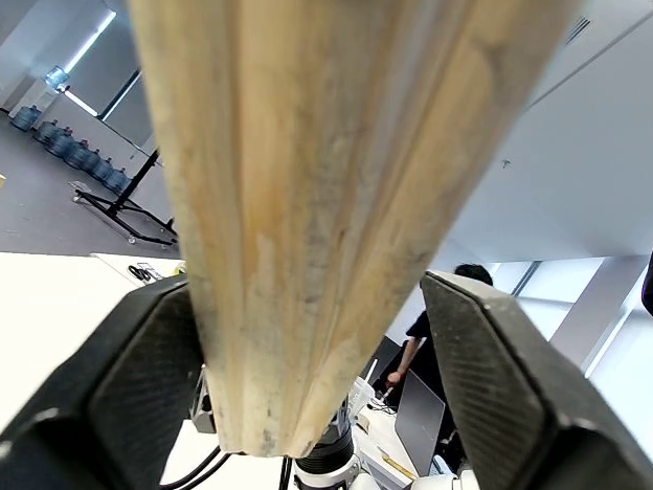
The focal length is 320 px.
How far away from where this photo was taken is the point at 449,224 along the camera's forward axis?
0.06 meters

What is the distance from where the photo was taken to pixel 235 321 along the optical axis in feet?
0.23

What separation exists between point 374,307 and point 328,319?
0.035 feet

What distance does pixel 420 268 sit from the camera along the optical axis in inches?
2.48

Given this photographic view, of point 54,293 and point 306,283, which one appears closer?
point 306,283

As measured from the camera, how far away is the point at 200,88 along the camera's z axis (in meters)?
0.04

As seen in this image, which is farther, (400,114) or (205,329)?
(205,329)

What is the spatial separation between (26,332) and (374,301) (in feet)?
1.93

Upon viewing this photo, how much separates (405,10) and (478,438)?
7.4 centimetres

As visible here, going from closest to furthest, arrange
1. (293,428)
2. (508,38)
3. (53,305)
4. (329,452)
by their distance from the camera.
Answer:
(508,38) < (293,428) < (329,452) < (53,305)

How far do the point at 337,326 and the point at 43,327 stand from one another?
1.980 feet

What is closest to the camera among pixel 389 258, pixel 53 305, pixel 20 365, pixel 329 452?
pixel 389 258

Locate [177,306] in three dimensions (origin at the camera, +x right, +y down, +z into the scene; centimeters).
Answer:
(-3.4, 1.4, 7.3)

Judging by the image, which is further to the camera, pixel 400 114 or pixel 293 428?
pixel 293 428

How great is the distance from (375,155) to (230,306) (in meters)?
0.04

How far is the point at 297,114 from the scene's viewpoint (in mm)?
44

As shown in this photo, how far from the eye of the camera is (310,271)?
0.204 ft

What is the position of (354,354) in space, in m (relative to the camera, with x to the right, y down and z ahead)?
(0.007, 0.028, 0.080)

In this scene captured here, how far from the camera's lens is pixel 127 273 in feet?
2.82

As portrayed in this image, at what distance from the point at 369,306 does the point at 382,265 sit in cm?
1.1

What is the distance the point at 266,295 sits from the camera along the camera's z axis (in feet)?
0.22

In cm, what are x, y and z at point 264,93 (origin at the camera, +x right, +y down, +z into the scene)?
(-0.8, -2.0, 4.3)

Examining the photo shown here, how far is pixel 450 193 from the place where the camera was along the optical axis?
2.13 inches
